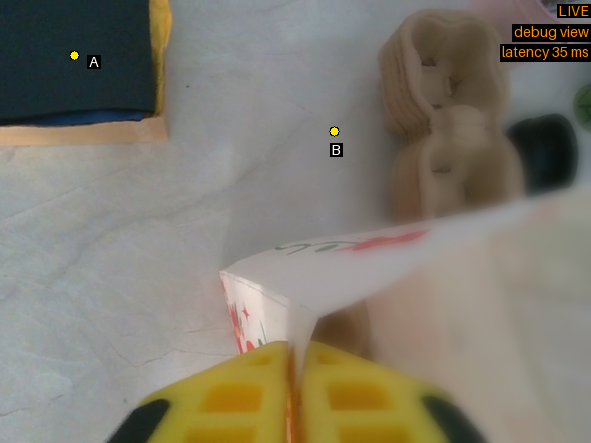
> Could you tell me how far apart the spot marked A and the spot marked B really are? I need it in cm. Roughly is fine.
24
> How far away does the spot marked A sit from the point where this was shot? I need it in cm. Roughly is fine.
27
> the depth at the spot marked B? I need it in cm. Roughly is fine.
37
